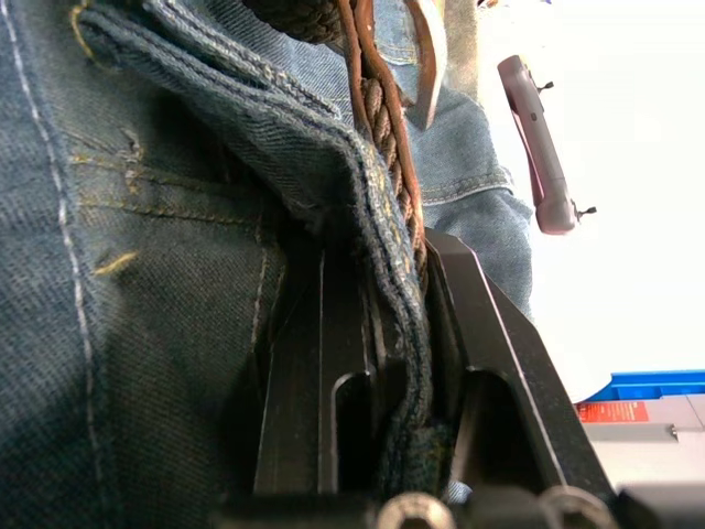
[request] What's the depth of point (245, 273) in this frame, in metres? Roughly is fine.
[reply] 0.08 metres
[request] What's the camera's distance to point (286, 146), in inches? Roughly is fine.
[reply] 3 inches
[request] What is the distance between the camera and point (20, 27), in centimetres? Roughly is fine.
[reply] 6 centimetres
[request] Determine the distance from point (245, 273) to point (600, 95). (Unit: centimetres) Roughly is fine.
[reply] 60 centimetres
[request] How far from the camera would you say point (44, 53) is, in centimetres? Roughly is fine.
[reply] 6 centimetres
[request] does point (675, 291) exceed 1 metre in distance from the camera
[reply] No
